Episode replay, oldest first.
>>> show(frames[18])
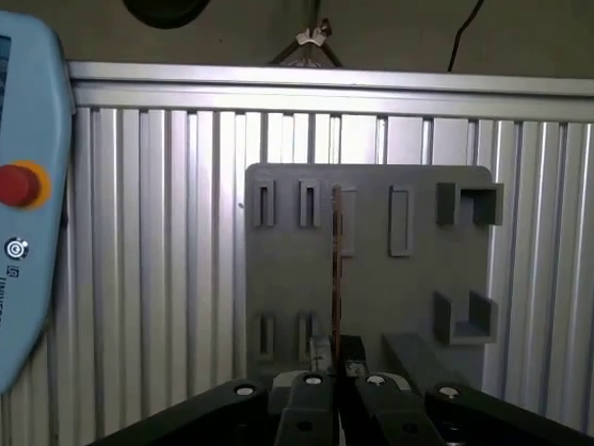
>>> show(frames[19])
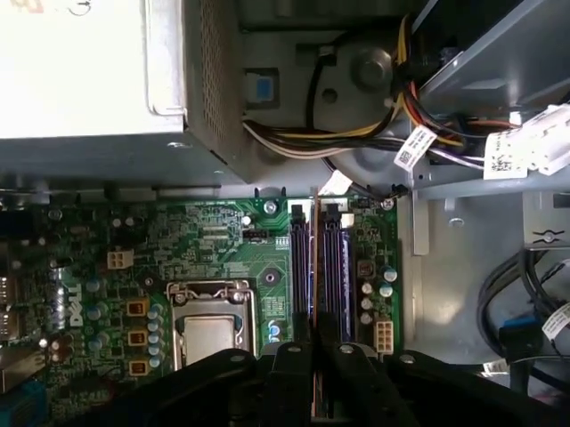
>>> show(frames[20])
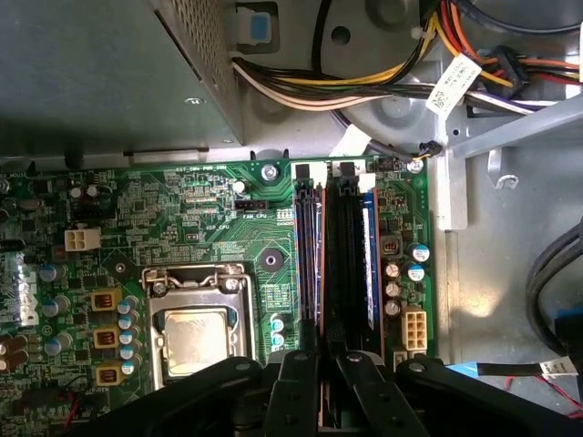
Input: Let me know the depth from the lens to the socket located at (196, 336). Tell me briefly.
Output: Looks like 17.5 cm.
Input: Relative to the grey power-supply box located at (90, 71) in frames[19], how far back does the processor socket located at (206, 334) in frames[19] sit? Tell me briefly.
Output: About 14.0 cm.
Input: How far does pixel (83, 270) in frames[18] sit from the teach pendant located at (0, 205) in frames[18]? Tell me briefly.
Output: It comes to 7.9 cm.
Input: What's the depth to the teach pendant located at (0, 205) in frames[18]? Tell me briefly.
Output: About 31.3 cm from the camera.
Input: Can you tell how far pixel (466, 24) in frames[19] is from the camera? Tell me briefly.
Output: Pixel (466, 24) in frames[19] sits about 13.4 cm away.
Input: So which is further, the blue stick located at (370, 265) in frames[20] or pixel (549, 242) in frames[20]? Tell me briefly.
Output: Pixel (549, 242) in frames[20], by depth.
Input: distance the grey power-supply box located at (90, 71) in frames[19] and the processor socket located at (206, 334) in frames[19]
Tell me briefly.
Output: It comes to 17.4 cm.
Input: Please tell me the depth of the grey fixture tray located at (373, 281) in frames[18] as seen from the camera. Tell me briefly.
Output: About 35.4 cm from the camera.
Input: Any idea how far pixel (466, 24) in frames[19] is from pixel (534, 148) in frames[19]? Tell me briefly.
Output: Best guess: 6.0 cm.
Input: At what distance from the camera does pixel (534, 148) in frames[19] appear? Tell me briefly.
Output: 10.6 cm, roughly.
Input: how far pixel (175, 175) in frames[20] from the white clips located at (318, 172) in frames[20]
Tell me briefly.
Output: The distance is about 7.1 cm.
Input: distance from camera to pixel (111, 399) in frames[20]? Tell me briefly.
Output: 17.9 cm from the camera.
